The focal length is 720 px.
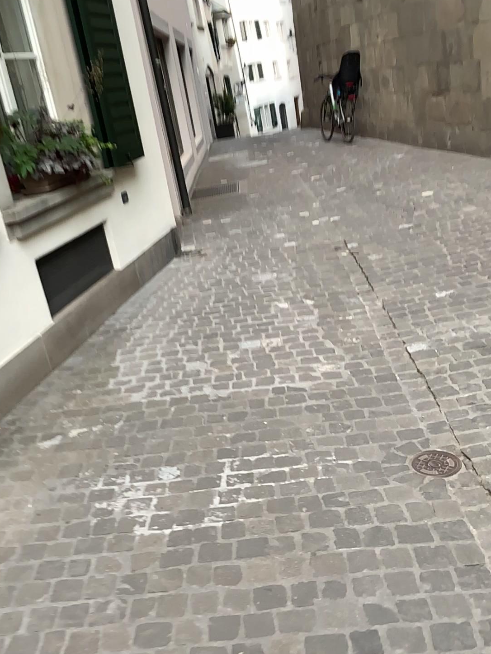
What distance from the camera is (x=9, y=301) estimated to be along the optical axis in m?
3.62

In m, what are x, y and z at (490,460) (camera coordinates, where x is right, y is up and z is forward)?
(0.88, -0.48, 2.57)

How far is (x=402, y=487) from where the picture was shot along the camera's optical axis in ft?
8.17

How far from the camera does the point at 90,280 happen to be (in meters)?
4.67

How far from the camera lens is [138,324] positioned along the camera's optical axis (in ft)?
14.9

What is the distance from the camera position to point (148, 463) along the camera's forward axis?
2.85m

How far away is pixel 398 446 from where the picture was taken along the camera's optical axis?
275 cm

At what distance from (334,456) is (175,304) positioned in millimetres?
2326

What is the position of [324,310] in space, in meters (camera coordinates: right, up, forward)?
(0.48, 0.09, 4.33)

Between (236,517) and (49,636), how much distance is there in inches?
28.4

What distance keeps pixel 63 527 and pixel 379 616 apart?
3.76ft

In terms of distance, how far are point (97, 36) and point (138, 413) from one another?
2.90 m

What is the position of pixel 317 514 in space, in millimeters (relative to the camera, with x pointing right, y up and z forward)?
(244, -633, 2398)

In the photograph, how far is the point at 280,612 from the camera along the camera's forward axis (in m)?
1.98

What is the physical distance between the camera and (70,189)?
4327 mm

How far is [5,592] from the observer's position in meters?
2.17

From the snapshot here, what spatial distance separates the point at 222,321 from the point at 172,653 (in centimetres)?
265

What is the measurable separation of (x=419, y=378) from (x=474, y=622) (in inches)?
60.1
